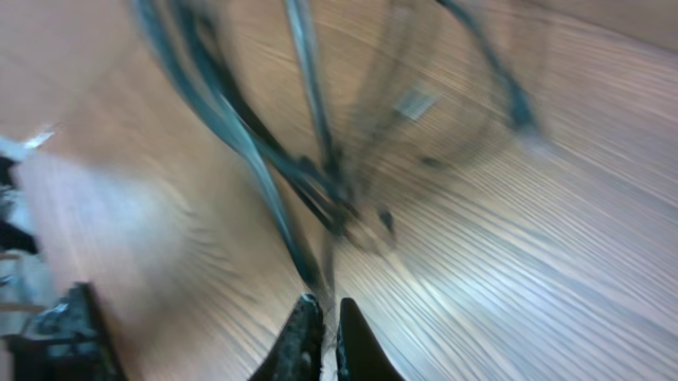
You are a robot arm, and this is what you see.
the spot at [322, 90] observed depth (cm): 52.7
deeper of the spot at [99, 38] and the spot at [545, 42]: spot at [99, 38]
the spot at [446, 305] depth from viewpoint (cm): 36.4
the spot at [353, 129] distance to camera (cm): 48.2
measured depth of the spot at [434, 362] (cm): 34.9
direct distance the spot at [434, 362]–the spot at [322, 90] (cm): 39.3
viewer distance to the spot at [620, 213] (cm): 34.2
